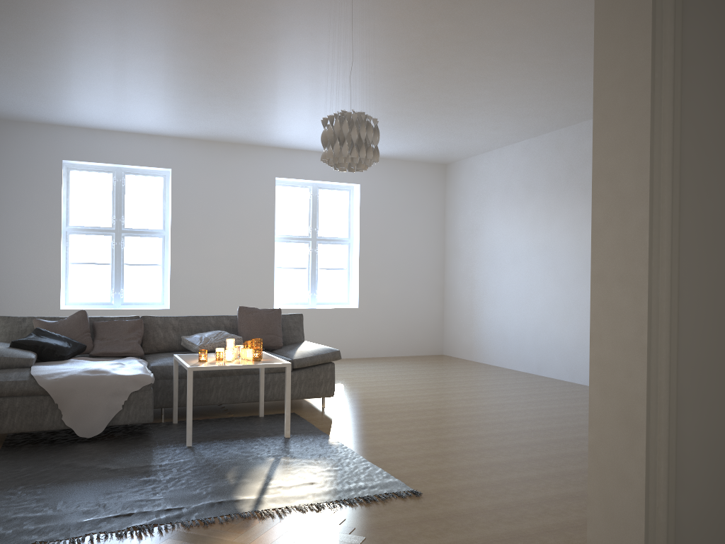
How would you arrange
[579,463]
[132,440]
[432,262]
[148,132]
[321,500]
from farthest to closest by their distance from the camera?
[432,262]
[148,132]
[132,440]
[579,463]
[321,500]

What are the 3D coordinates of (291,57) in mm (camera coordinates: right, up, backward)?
(-551, 1740, -4860)

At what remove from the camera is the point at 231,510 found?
9.39 ft

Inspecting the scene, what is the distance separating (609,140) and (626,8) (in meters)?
0.25

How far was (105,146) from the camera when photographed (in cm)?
737

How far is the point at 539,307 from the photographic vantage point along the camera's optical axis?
7293 millimetres

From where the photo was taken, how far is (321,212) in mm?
8725

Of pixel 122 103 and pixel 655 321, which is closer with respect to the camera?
pixel 655 321

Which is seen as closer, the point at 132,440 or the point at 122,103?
the point at 132,440

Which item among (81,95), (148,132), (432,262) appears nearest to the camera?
(81,95)

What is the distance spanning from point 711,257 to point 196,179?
723 centimetres

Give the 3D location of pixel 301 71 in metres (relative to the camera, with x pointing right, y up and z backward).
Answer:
(-0.50, 1.74, -5.19)

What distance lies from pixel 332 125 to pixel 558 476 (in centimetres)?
238

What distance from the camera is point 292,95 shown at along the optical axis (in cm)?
586

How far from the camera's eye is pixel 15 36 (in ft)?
14.8

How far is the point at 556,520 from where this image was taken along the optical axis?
2805 millimetres

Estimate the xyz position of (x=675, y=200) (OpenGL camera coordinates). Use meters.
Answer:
(0.58, 0.15, -1.16)

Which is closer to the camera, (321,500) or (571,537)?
(571,537)

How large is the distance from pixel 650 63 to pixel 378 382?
5.63 meters

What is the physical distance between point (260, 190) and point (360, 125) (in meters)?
4.62

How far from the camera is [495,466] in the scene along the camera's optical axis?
363cm

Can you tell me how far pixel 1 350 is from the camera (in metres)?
4.26

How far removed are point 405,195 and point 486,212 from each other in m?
1.28
